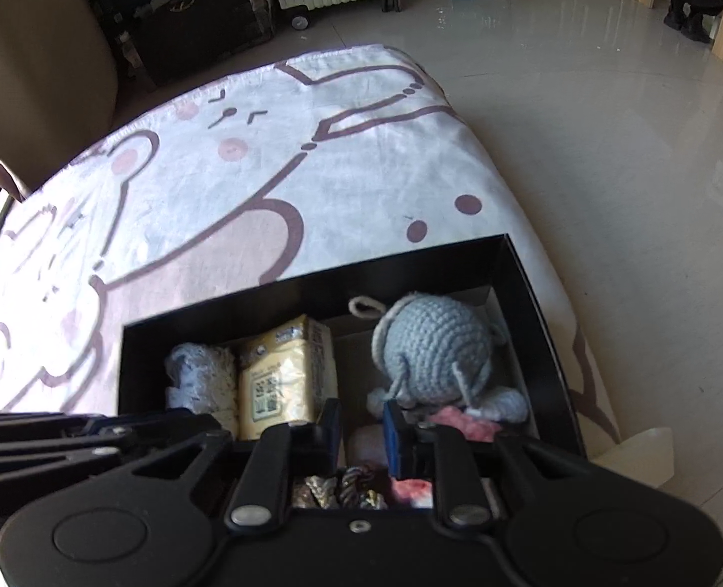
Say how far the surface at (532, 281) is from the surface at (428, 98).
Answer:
8.5 inches
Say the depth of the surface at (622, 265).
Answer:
14.6 inches
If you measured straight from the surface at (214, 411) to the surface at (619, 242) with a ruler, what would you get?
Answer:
19.0 inches
